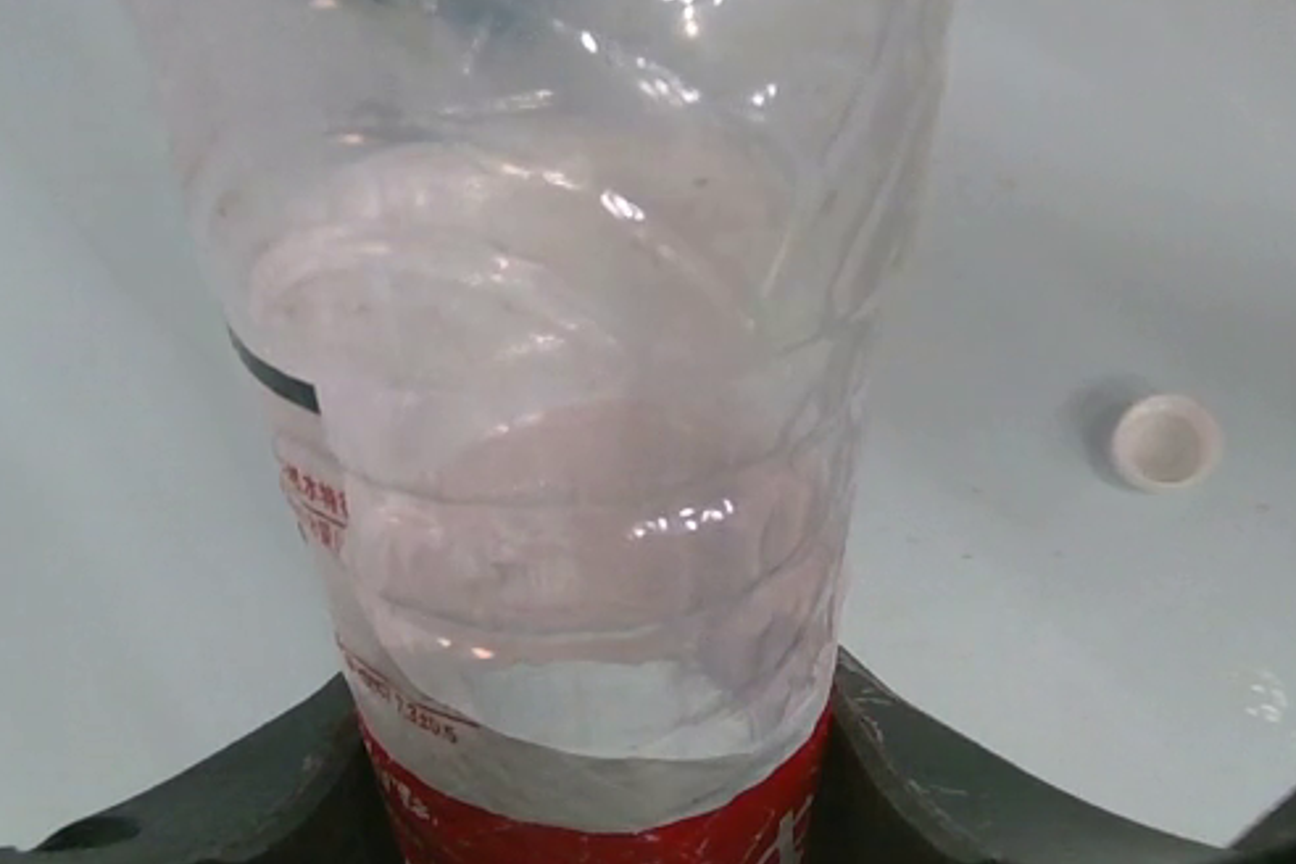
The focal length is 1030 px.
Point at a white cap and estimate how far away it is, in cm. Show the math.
Pixel: (1170, 443)
Edges: (1165, 396), (1165, 491)
Apparent size = 491 − 396 = 95 px
Physical size ≈ 3.2 cm
Depth = focal length × physical size ÷ apparent size = 1030 × 3.2 ÷ 95 = 34.7 cm
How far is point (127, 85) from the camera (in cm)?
47.5
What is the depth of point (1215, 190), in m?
0.358
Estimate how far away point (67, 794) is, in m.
0.407
